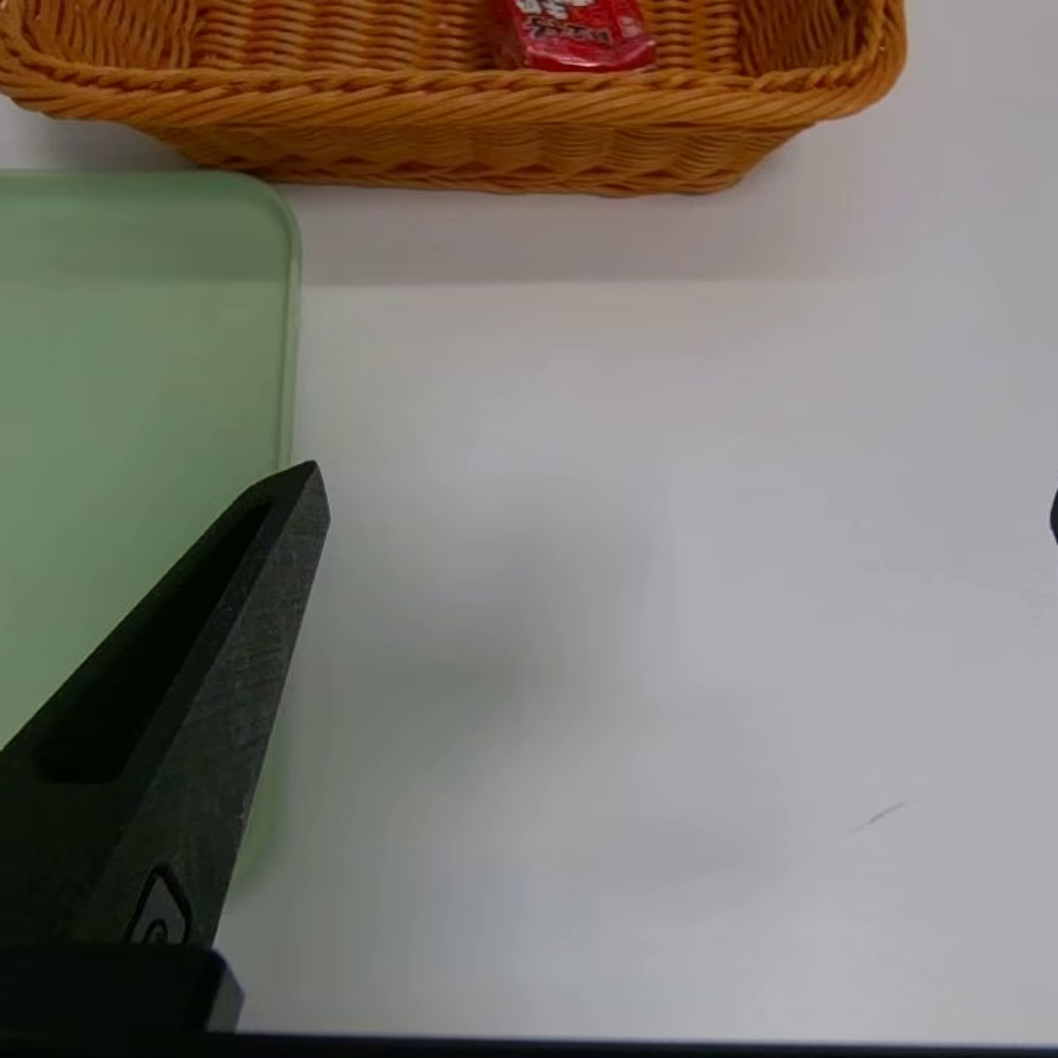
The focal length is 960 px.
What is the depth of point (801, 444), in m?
0.357
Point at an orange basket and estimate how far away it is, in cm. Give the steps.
Position in the image: (437, 118)
Opposite edges: (9, 98), (882, 98)
Size in the image = 882 - 9 = 873 px
Real size ~ 27.3 cm
Distance from the camera = focal length * real size / size in the image = 960 * 27.3 / 873 = 30.0 cm
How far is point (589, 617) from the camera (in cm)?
33.1
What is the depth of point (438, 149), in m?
0.353
